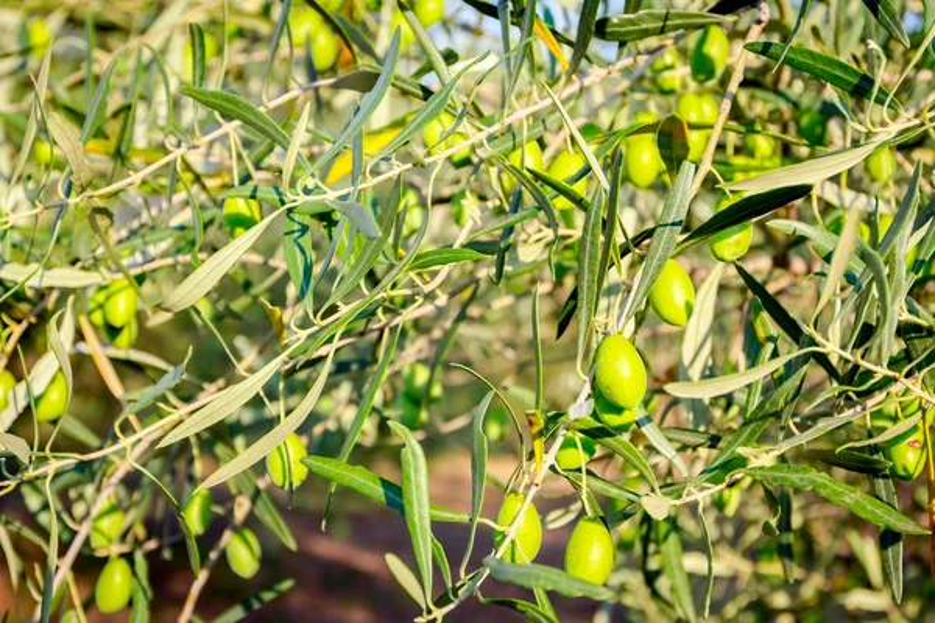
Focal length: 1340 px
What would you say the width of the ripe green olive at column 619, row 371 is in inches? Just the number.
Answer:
0.6
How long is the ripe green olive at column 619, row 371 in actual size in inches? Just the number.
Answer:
0.9
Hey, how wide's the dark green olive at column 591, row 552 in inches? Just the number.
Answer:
0.6
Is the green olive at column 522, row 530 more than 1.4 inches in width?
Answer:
No
